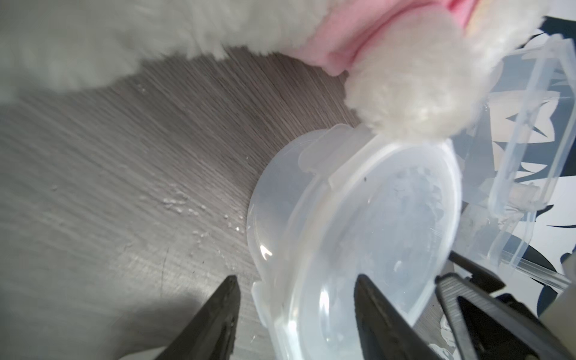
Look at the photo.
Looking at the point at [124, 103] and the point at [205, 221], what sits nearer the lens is the point at [124, 103].
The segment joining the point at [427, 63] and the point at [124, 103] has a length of 0.140m.
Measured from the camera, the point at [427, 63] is 0.070m away.
